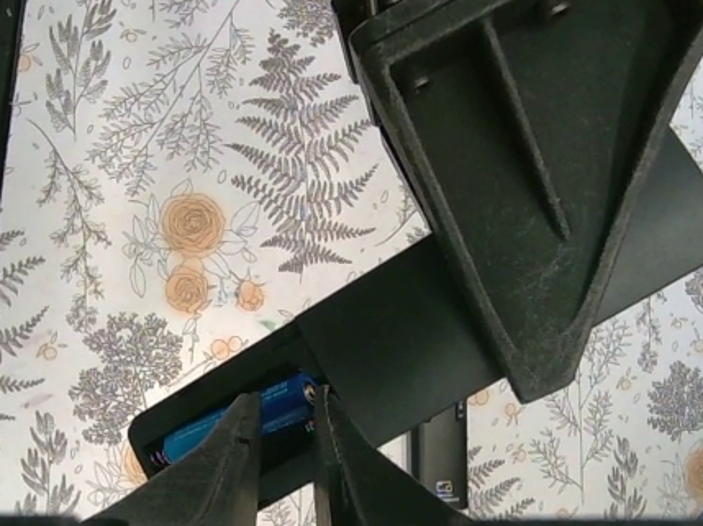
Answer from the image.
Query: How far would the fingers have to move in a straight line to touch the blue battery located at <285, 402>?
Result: 7 millimetres
